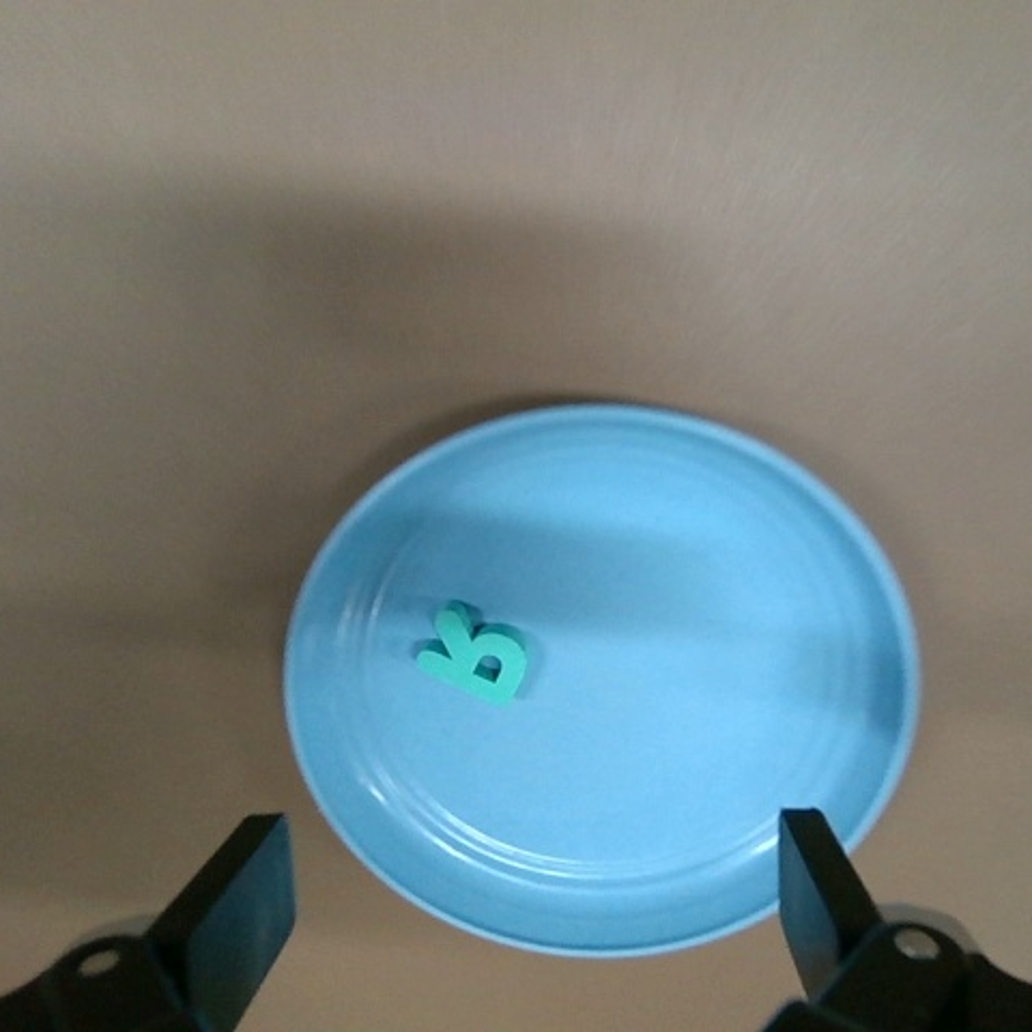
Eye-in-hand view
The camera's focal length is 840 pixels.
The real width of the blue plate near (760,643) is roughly 7.8 inches.
